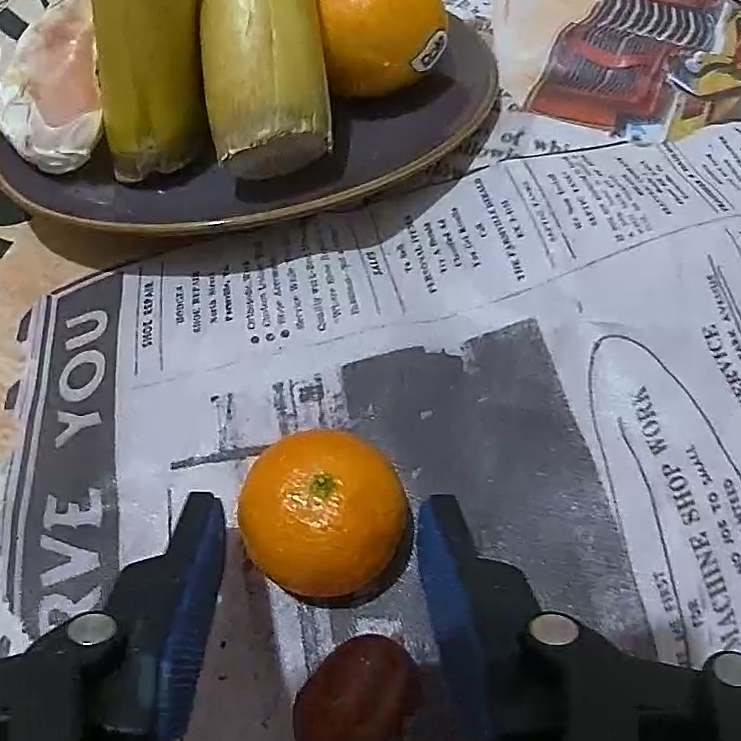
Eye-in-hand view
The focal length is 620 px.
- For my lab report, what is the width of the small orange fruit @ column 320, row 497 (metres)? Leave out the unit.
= 0.032
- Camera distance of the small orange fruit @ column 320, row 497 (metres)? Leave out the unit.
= 0.112
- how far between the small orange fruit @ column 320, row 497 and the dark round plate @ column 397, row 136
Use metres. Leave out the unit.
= 0.122
